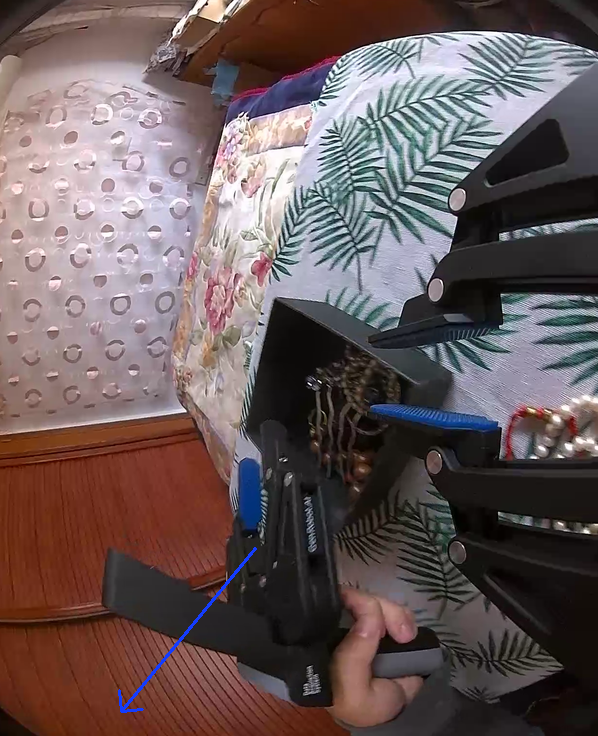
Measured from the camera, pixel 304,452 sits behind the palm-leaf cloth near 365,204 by 4.6 cm.
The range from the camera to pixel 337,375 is 22.3 cm.
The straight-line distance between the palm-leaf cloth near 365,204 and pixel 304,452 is 22.0 cm.
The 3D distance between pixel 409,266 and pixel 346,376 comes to 9.2 cm.
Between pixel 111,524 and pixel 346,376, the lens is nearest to pixel 346,376.
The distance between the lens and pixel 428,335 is 8.4 cm.
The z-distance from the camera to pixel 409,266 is 19.3 cm.
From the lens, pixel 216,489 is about 109.5 cm away.
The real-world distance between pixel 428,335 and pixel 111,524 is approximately 112.6 cm.
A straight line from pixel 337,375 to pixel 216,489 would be 105.8 cm long.
